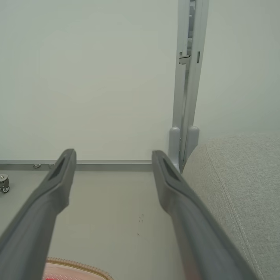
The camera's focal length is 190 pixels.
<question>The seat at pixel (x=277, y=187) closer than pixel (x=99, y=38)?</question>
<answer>yes</answer>
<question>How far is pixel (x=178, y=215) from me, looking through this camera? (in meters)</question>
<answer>0.07 m</answer>
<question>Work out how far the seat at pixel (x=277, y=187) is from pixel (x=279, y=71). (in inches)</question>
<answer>21 in</answer>
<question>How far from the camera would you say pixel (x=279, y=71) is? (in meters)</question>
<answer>0.70 m</answer>
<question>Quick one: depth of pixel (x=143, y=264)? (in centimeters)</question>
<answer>56 cm</answer>
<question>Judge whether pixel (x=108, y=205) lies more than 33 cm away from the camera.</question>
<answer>yes</answer>
